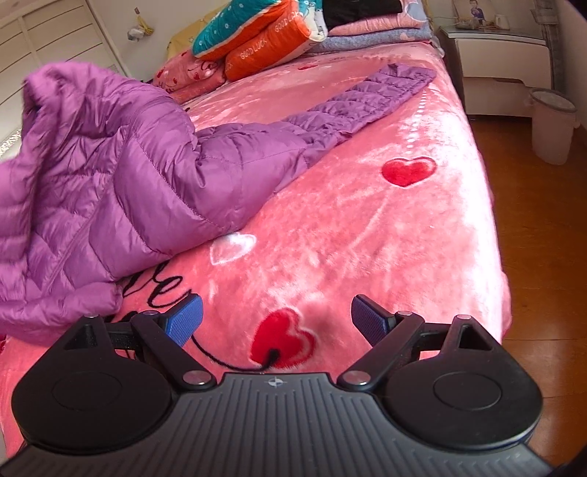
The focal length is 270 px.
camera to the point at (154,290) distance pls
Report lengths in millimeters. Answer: 226
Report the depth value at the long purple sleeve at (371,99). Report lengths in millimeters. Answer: 331
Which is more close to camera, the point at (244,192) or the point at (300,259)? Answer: point at (300,259)
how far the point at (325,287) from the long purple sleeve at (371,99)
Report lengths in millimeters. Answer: 296
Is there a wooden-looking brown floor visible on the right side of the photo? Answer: Yes, a shiny brown floor is visible on the right.
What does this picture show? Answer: A black gripper with blue-tipped fingers is in front of a bed with a pink heart-patterned cover, where a purple quilted garment is spread out and pillows and folded bedding are piled at the far end.
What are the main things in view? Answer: Bed, purple quilted jacket, pillows, folded bedding, white cabinet, bin, black gripper
